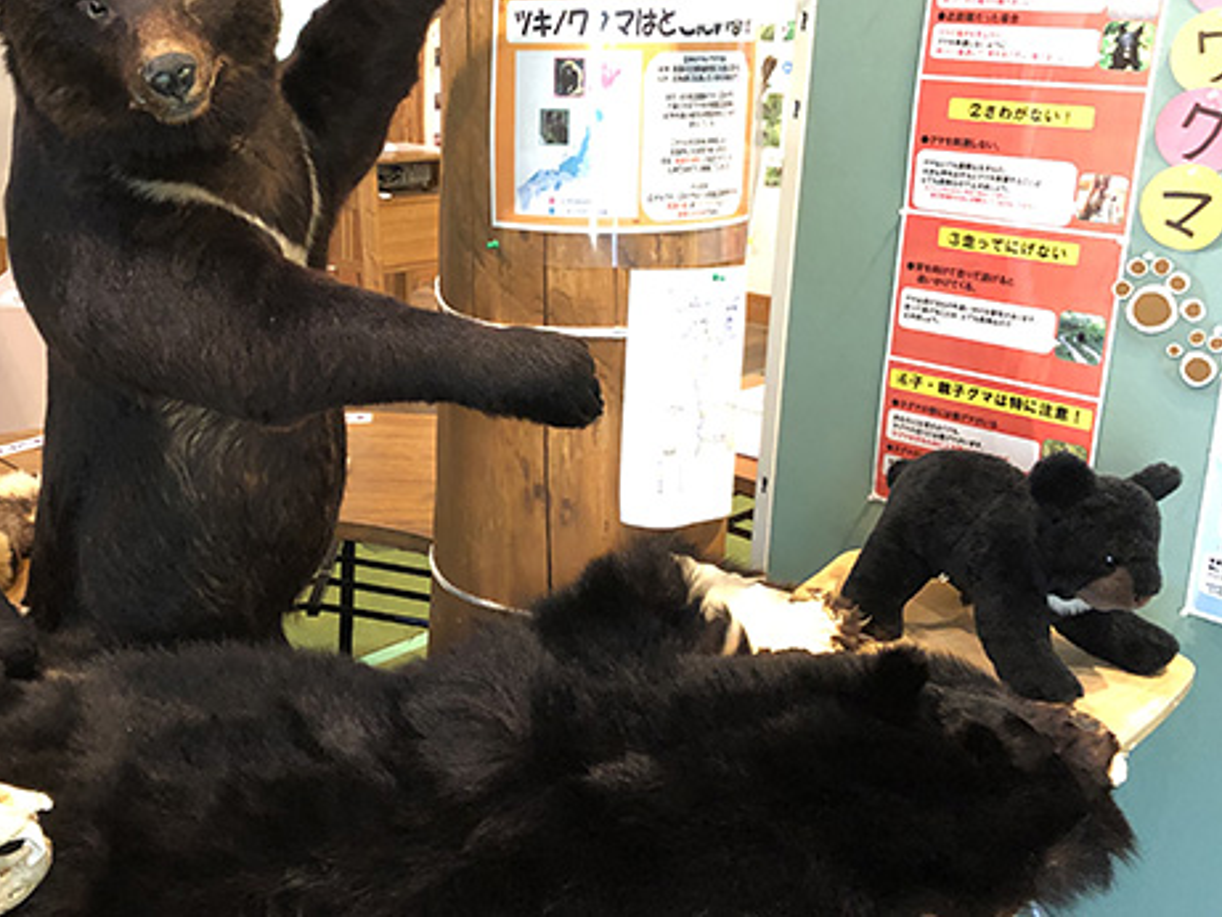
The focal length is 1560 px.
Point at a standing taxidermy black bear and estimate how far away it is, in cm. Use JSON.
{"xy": [221, 237], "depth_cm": 185.8}
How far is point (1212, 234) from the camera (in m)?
2.304
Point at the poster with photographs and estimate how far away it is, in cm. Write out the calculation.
Location: (618, 112)
Endpoints: (494, 80), (751, 147)
Apparent size = √((751 - 494)² + (147 - 80)²) = 266 px
True size ≈ 35.2 cm
Distance = focal length × true size / apparent size = 1560 × 35.2 / 266 = 206.4 cm
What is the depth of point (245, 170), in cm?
196.5
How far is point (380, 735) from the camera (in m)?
1.657
